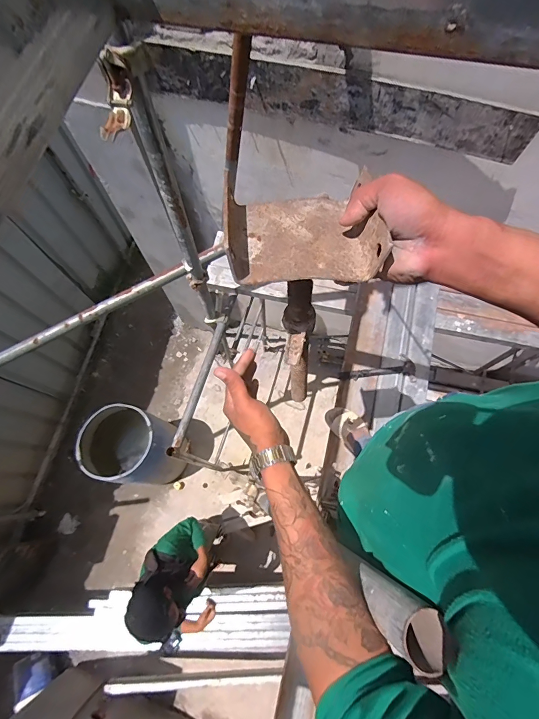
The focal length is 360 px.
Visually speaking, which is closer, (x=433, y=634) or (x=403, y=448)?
(x=433, y=634)

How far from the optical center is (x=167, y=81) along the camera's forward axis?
4.909 feet

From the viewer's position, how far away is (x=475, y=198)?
1619mm

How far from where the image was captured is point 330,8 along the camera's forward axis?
0.998 ft

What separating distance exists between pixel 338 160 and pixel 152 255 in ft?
5.24

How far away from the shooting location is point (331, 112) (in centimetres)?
144.7

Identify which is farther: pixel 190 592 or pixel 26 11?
pixel 190 592

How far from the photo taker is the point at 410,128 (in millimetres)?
1406

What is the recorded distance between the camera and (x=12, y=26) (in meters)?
0.25

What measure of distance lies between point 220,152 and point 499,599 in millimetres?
1987

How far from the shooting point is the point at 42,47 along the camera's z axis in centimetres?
27.3

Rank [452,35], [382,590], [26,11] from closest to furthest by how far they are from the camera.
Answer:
[26,11] < [452,35] < [382,590]

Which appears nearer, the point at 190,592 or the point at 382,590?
the point at 382,590

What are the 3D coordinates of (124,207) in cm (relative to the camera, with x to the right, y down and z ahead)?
(-88.0, -92.0, 219.9)

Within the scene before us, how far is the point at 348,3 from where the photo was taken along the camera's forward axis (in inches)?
11.74

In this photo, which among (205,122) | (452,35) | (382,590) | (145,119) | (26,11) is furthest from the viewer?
(205,122)

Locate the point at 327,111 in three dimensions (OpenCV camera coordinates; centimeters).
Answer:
(23.2, -99.2, 145.1)

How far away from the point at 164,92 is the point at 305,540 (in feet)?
5.99

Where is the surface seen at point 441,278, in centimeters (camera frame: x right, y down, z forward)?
(16.2, -7.6, 34.2)

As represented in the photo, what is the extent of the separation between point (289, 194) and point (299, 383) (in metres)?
1.50

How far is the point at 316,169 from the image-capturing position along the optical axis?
5.691ft

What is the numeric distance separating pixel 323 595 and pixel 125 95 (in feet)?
2.83

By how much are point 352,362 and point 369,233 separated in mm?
1245
